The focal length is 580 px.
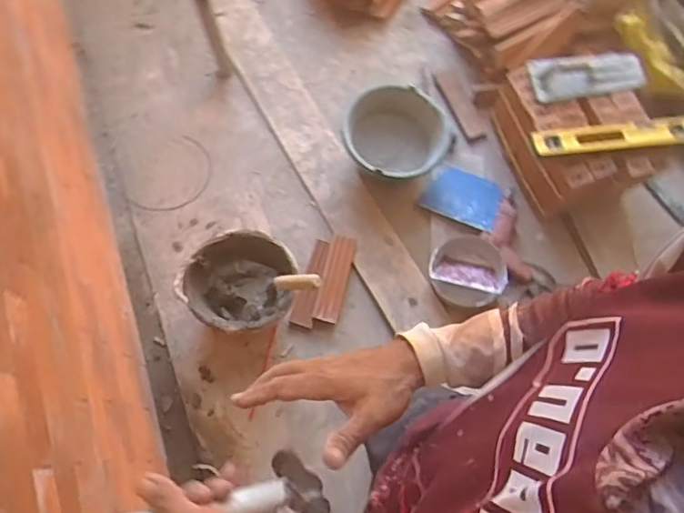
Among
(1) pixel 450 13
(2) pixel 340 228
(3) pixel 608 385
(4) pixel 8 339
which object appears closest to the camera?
(3) pixel 608 385

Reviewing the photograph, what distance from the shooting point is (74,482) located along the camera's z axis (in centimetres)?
81.3

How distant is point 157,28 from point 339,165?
2.282 ft

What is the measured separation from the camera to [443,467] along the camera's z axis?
40.9 centimetres

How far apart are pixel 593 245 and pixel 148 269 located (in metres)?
1.25

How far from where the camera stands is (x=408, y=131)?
5.010ft

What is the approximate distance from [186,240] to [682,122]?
127.3cm

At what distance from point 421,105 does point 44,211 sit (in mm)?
938

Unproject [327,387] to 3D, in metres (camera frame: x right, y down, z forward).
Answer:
(-0.012, 0.111, 0.488)

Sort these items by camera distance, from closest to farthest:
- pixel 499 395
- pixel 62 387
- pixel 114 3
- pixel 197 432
pixel 499 395 → pixel 62 387 → pixel 197 432 → pixel 114 3

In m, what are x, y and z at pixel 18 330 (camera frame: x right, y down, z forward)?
(-0.437, 0.100, 0.779)

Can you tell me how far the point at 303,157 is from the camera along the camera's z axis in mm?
1628

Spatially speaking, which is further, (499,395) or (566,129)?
(566,129)

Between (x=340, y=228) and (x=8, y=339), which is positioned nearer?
(x=8, y=339)

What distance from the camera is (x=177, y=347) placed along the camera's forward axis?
1.45 meters

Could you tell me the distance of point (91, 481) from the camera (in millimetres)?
874

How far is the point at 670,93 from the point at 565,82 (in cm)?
28.2

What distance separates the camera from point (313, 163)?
1626mm

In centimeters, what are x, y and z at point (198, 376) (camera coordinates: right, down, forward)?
(-35.0, 29.3, 140.7)

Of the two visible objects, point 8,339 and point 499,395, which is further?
point 8,339

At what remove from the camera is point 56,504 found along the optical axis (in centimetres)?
74.1

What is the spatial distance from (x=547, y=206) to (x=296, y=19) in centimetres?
94.5

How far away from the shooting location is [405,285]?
4.856ft
